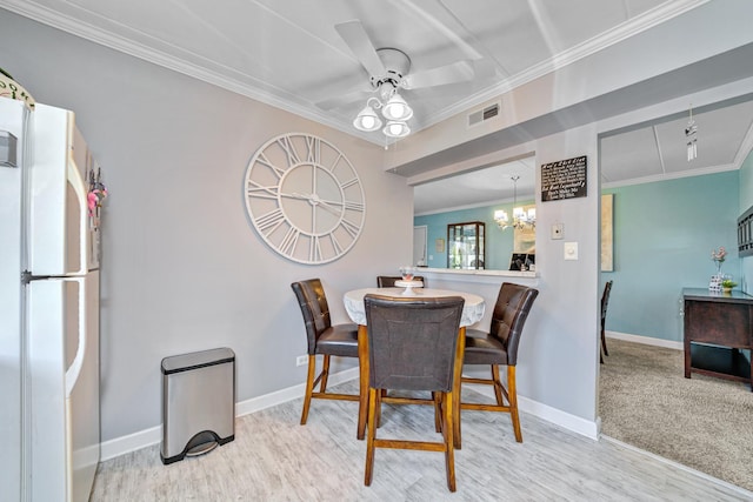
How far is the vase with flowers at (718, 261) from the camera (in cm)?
373.7
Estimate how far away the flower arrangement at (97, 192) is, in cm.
146.8
